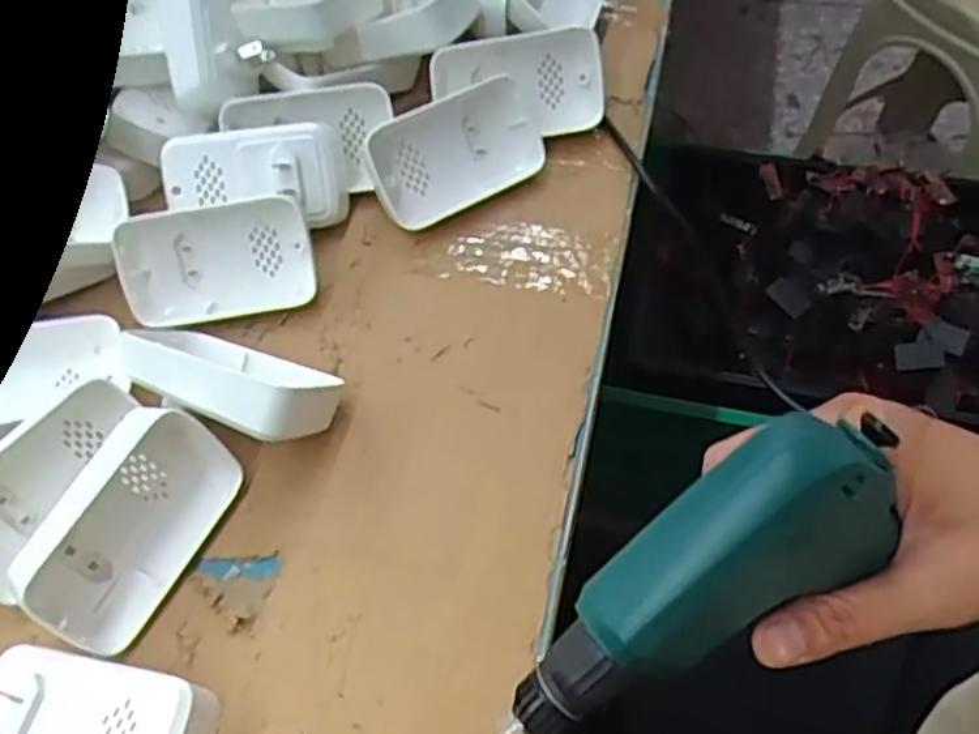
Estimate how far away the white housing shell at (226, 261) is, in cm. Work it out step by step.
Edges: (118, 278), (311, 247)
Real span ≈ 10.2 cm
Apparent span = √((311 − 118)² + (278 − 247)²) = 195 px
Focal length ≈ 840 px
Depth = focal length × real span / apparent span = 840 × 10.2 / 195 = 43.9 cm
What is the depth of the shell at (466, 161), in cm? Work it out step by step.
Edges: (375, 192), (532, 115)
Real span ≈ 9.6 cm
Apparent span = √((532 − 375)² + (192 − 115)²) = 175 px
Depth = focal length × real span / apparent span = 840 × 9.6 / 175 = 46.1 cm
